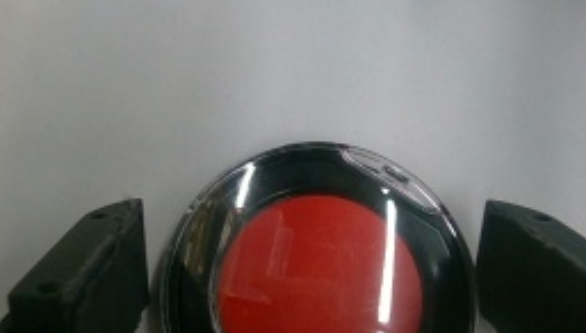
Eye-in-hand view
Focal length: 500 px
Estimate the camera's range to pixel 249,53.
12 cm.

how far apart pixel 190,144 and pixel 523,58
8 cm.

Pixel 85,96: more than 9 cm from the lens or not? Return a boolean.
True

Please compute the straight-line distance between pixel 85,96 and pixel 521,17.
11 cm.

Compute the norm of the vector from pixel 584,55 to pixel 249,53.
8 cm.

How far into the scene is pixel 584,55, counting from the camera?
13 cm.

Give me the range from the camera to pixel 5,46.
12 cm.

